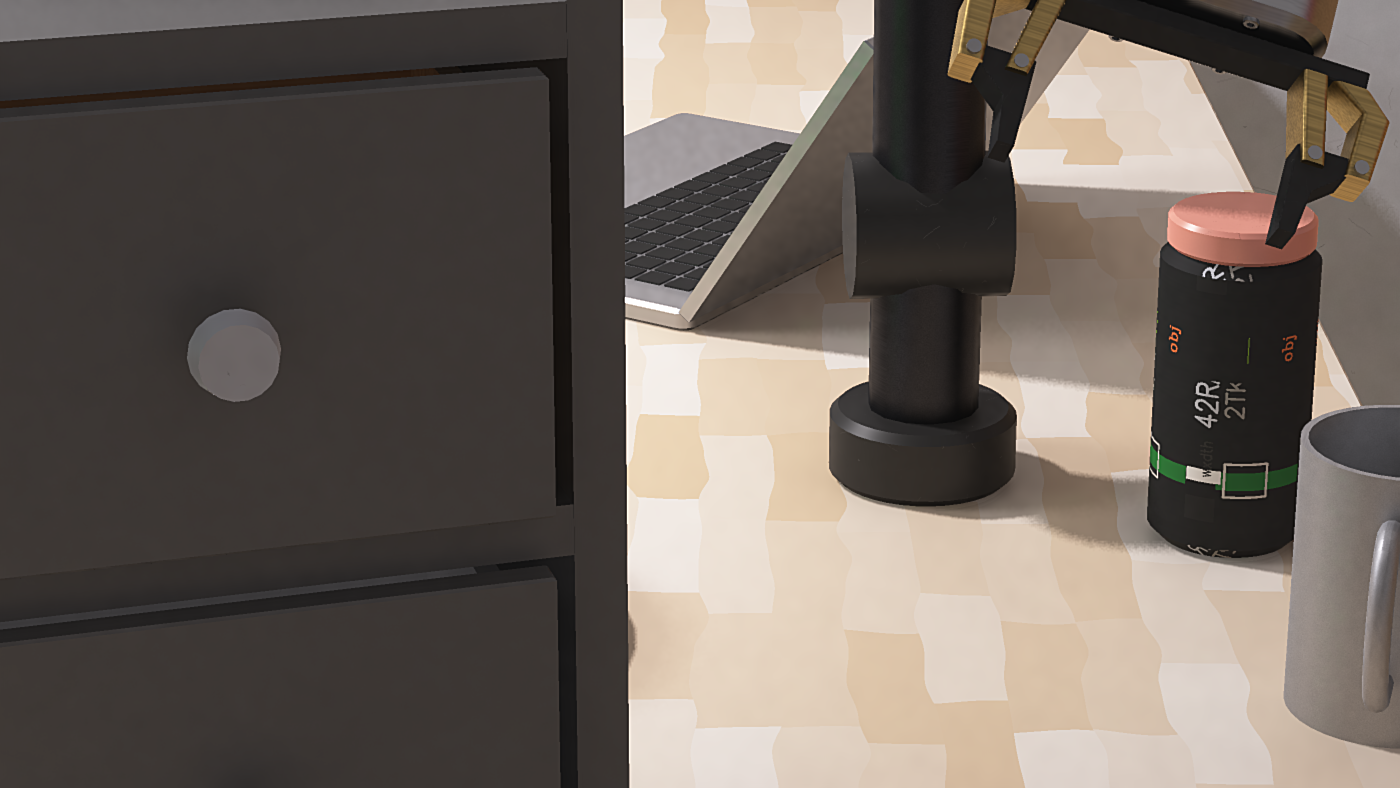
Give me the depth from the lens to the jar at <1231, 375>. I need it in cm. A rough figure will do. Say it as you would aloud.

one hundred forty-seven centimetres

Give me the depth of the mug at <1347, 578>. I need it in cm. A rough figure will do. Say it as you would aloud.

one hundred thirty-one centimetres

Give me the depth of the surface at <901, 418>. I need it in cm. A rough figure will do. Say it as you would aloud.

one hundred fifty-six centimetres

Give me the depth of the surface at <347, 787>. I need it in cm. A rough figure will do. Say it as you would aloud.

one hundred eight centimetres

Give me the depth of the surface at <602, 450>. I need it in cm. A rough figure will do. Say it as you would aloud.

one hundred eight centimetres

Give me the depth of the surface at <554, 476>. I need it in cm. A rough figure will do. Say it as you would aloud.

one hundred seven centimetres

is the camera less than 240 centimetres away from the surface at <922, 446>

yes

